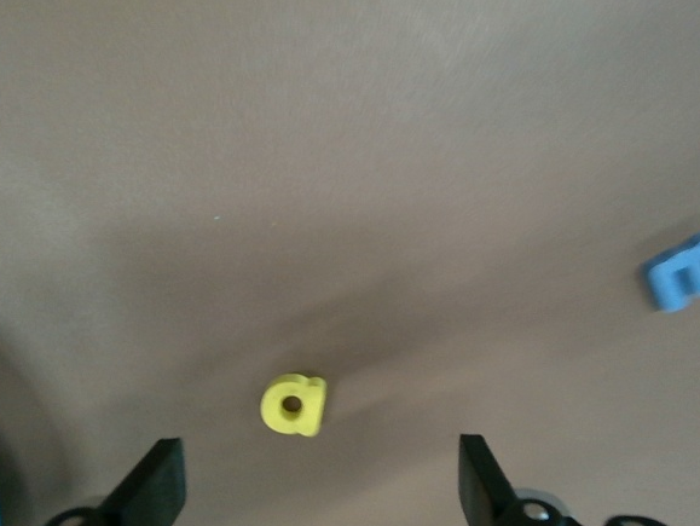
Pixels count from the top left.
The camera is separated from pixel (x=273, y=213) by 7 inches.
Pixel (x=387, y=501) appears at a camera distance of 8 inches.
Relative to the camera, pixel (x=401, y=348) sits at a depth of 8 inches.
